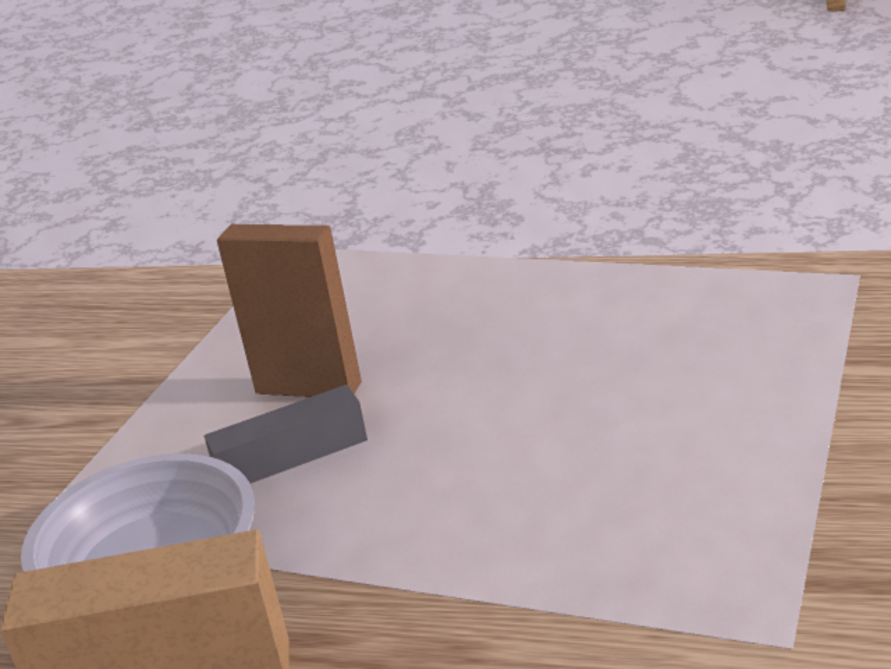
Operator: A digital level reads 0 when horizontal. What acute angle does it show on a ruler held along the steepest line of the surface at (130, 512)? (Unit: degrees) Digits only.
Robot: 47
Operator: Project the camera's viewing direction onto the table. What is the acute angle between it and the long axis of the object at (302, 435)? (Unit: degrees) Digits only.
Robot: 71
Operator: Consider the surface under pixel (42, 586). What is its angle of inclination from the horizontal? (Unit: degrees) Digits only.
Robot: 0
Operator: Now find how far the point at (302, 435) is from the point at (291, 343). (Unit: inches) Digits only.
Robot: 2
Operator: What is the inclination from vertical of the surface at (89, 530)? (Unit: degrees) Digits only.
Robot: 41
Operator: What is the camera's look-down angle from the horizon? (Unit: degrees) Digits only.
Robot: 31
